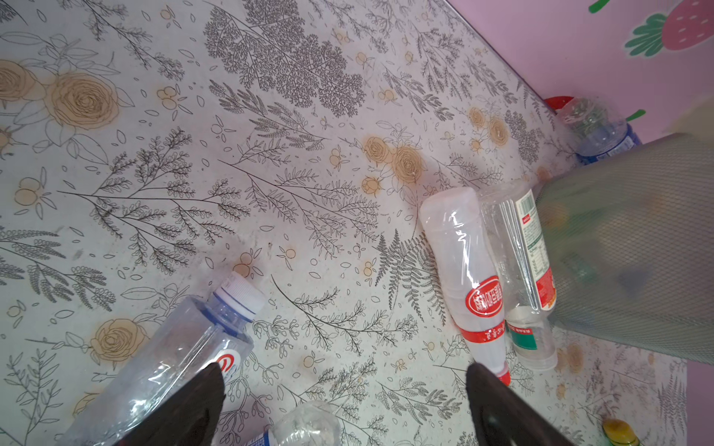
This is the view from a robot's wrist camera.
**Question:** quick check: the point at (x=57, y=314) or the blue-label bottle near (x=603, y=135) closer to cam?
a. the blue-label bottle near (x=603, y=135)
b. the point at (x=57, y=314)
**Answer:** b.

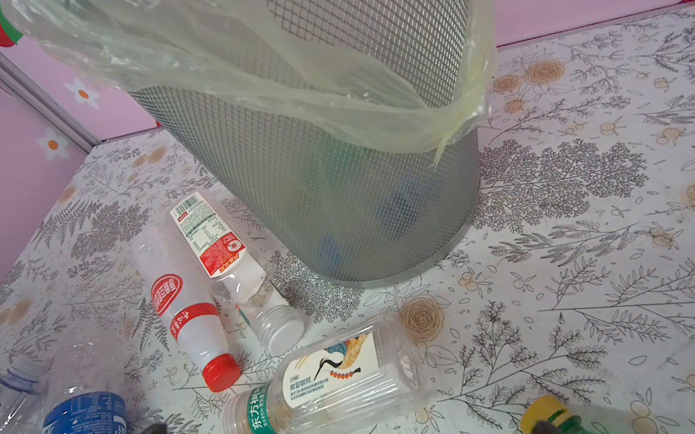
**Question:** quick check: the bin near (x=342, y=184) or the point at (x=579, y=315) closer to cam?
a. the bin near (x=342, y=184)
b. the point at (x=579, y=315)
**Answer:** a.

